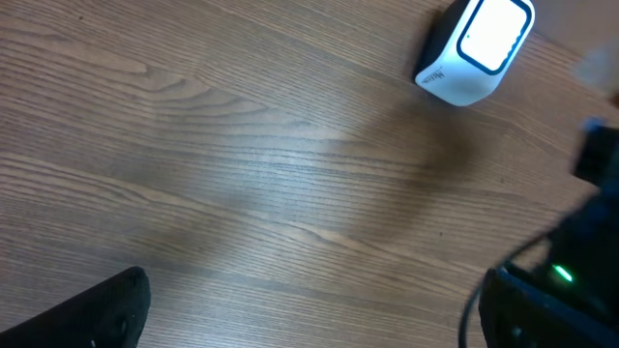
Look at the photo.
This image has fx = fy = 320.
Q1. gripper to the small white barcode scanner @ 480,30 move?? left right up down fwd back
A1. 19.6 cm right / 6.4 cm up / 33.0 cm forward

